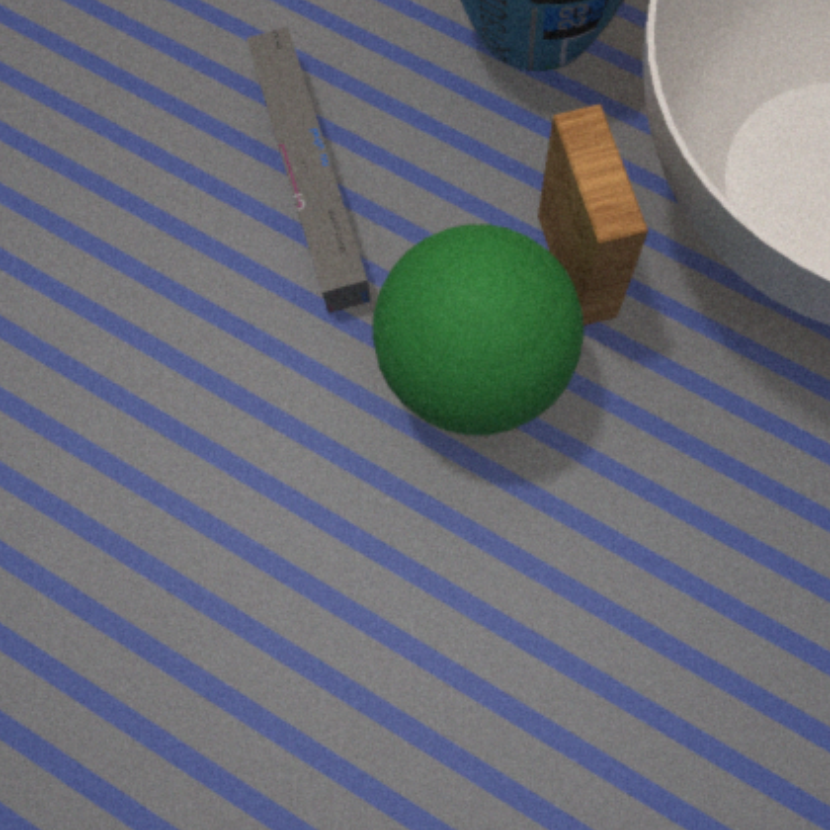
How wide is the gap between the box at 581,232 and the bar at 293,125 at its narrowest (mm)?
67 mm
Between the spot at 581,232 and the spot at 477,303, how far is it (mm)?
49 mm
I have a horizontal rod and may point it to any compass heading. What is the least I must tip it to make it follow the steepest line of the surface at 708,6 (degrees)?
62°
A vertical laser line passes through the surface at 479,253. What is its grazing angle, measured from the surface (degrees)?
70°
